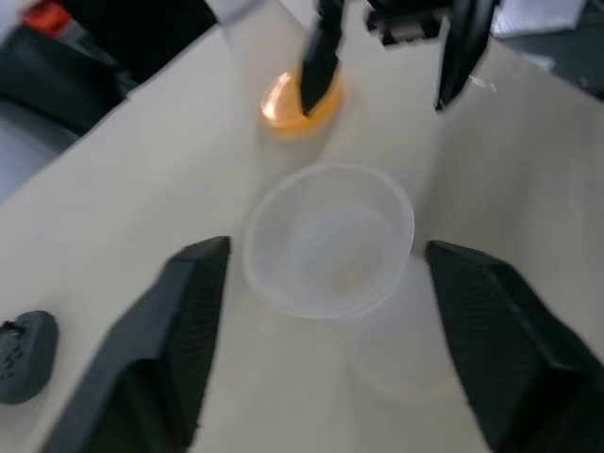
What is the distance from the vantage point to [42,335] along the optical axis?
432 millimetres

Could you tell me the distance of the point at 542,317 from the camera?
6.3 centimetres

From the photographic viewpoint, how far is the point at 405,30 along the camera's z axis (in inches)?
9.24

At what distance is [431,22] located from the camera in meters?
0.22

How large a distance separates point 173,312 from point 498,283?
6.0 centimetres

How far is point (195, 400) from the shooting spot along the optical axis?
72 millimetres

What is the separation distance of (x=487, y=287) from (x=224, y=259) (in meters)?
0.06

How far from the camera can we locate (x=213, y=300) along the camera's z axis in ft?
0.27

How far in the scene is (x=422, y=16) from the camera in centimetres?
21.8

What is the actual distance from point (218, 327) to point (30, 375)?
0.43 metres

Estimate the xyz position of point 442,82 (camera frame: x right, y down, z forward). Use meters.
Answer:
(0.072, -0.075, 0.189)

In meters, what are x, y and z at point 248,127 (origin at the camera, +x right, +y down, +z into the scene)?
(-0.070, -0.133, 0.490)

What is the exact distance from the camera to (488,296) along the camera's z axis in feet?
0.23

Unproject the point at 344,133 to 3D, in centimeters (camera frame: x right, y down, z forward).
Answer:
(4.5, -9.9, 38.9)

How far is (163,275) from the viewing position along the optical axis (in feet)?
0.24
